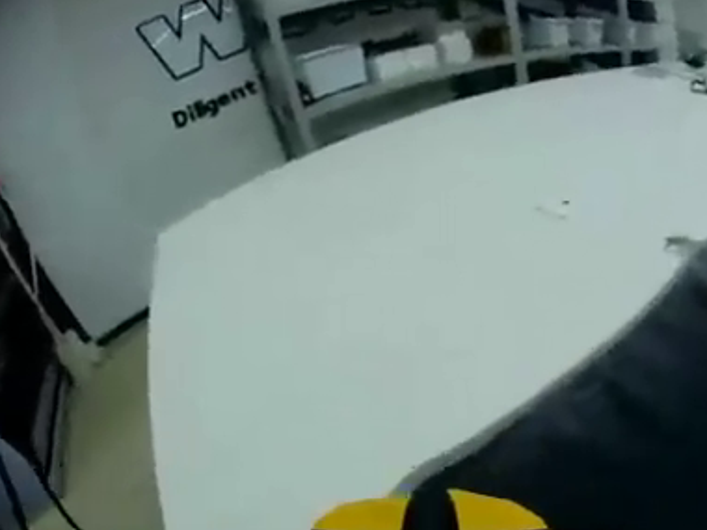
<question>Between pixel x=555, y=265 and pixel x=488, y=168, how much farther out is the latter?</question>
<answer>21.6 centimetres</answer>
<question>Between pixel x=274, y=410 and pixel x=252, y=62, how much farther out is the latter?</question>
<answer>177.8 centimetres</answer>
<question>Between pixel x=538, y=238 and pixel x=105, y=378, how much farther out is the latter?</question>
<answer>159.8 centimetres</answer>
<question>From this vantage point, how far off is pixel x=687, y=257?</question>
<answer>26.9 centimetres</answer>
